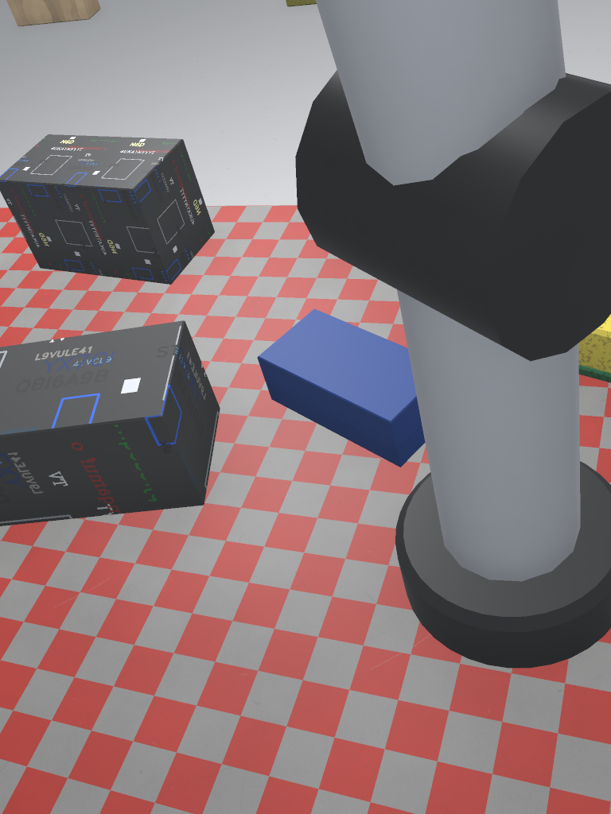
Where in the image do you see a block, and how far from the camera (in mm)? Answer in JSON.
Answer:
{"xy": [347, 384], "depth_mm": 446}

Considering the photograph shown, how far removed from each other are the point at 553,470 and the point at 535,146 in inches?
5.24

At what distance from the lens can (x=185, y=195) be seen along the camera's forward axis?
601 millimetres

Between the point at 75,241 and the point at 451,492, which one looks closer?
the point at 451,492

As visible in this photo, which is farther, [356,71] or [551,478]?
[551,478]

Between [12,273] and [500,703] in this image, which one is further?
[12,273]

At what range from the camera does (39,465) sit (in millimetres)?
438

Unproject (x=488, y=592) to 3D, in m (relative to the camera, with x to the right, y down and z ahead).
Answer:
(0.070, 0.071, 0.343)

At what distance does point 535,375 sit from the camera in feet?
0.891

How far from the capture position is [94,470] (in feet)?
1.440

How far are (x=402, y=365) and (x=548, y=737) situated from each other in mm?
189

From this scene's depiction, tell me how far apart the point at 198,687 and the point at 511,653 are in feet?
0.437

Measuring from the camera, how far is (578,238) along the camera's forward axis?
229 mm

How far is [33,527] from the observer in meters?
0.470

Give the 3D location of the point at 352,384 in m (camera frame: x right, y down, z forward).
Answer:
(0.024, -0.011, 0.445)

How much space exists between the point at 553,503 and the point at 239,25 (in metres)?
2.653

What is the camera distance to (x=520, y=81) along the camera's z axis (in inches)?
8.10

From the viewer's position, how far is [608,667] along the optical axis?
0.348 m
